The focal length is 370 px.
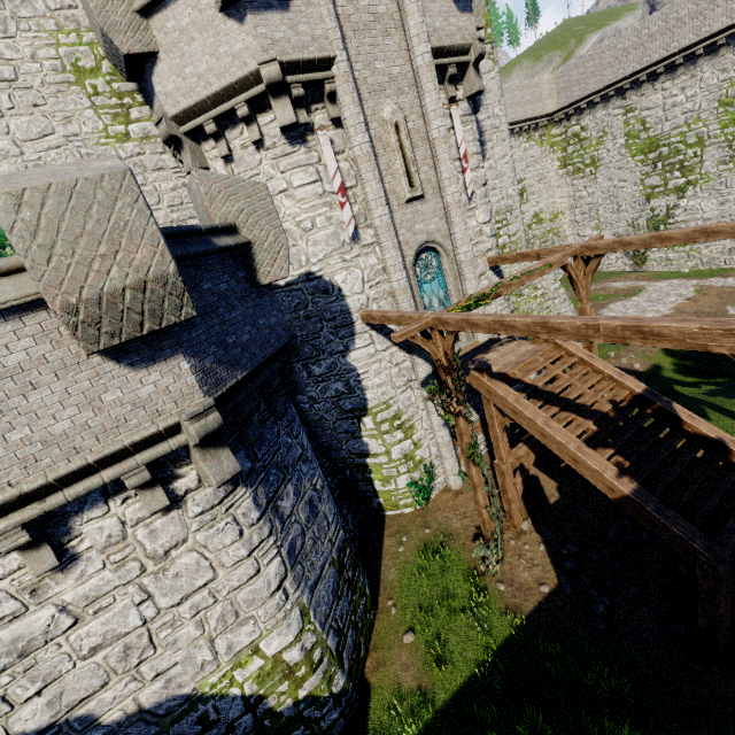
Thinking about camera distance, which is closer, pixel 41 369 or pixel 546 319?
pixel 41 369

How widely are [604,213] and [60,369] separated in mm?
36976

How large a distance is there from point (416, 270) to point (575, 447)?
7324 mm

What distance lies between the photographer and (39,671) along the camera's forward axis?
17.6 feet

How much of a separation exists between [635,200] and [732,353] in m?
31.6

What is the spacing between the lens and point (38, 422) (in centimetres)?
458

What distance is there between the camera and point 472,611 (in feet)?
32.7

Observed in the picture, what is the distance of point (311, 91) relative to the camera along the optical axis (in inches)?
392

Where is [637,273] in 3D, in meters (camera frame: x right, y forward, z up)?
(20.27, 27.55, 7.02)

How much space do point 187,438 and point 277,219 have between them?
4506 mm

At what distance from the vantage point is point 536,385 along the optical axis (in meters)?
10.2

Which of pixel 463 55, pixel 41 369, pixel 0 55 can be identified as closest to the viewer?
pixel 41 369

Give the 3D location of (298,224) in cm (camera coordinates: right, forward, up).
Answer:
(-202, 1070, 416)

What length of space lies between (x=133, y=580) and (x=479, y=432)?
12.2 meters

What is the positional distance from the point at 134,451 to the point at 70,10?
497 inches

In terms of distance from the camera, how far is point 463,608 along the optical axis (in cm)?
1013

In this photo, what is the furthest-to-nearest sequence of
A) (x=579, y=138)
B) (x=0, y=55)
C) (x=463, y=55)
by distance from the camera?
(x=579, y=138), (x=463, y=55), (x=0, y=55)

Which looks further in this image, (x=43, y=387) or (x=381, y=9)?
(x=381, y=9)

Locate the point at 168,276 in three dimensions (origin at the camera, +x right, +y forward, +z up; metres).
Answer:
(-2.44, 4.50, 1.12)

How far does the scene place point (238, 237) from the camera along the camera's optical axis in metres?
6.93

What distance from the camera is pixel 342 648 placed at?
8.70 metres

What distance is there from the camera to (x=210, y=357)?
5836mm

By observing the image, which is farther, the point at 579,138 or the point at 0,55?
the point at 579,138
